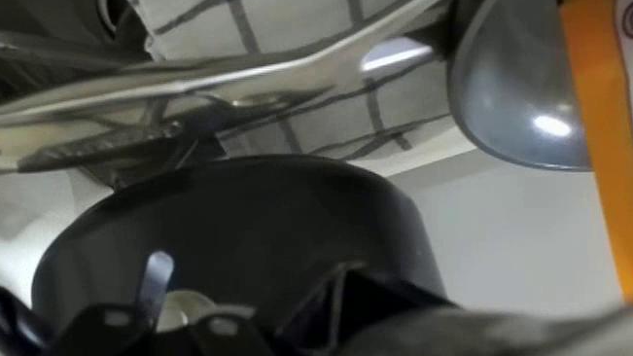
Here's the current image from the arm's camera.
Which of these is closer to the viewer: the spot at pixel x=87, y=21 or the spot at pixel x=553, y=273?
spot at pixel x=87, y=21
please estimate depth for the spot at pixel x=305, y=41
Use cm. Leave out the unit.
26.7
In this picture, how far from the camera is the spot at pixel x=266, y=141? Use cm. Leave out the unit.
32.6
